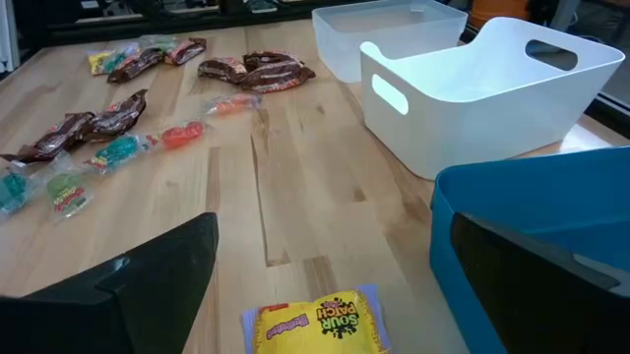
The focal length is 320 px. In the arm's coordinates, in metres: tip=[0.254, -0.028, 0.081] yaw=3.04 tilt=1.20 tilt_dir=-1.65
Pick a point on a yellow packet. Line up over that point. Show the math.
Yellow packet: at (317, 322)
Spot straight below the gripper: (342, 336)
Error right in the image ~ -0.014 m
Error up in the image ~ 0.008 m
Image right, in the arm's axes = (cos(yaw), sin(yaw)) = (cos(3.04), sin(3.04)) = (-0.995, 0.101)
Image up, in the arm's axes = (-sin(yaw), cos(yaw)) = (-0.101, -0.995)
Move = error right * image right + error up * image up = -0.014 * (-0.995, 0.101) + 0.008 * (-0.101, -0.995) = (0.013, -0.009) m
Goal = tip + move = (0.254, -0.028) + (0.013, -0.009) = (0.267, -0.037) m
Length of the move = sqrt(0.013**2 + (-0.009)**2) = 0.016 m
Lined up already (within 0.02 m)? 0.016 < 0.02, so yes
